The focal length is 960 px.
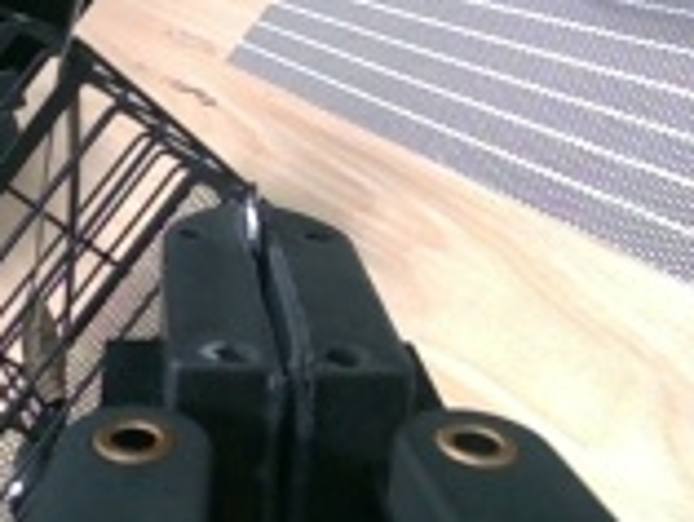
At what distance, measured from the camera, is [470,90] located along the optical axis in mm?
358

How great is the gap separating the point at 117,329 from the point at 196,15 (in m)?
0.196

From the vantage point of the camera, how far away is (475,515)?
0.067 meters

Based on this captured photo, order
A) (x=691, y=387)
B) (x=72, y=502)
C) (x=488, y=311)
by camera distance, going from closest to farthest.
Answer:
(x=72, y=502) → (x=691, y=387) → (x=488, y=311)

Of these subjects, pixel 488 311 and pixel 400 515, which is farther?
pixel 488 311

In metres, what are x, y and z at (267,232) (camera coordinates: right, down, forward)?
(-0.010, -0.003, 0.116)

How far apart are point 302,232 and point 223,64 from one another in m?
0.374

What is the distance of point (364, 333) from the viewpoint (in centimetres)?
8.7

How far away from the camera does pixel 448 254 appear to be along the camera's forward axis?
325 millimetres

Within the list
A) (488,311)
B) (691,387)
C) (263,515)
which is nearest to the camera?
(263,515)

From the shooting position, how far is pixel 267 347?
8.4cm

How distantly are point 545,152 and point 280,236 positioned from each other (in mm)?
225

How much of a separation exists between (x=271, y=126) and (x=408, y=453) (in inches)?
13.96

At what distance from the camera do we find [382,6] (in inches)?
16.33

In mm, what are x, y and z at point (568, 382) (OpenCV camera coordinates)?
(57, 32, 279)

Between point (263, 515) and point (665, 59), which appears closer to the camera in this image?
point (263, 515)

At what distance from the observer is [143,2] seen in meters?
0.563

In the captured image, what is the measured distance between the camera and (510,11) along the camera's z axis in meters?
0.366

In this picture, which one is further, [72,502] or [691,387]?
[691,387]

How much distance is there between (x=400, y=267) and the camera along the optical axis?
1.098 ft

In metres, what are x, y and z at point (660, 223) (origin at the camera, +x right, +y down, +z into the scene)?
(0.084, -0.011, 0.287)

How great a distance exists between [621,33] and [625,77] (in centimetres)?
2.0
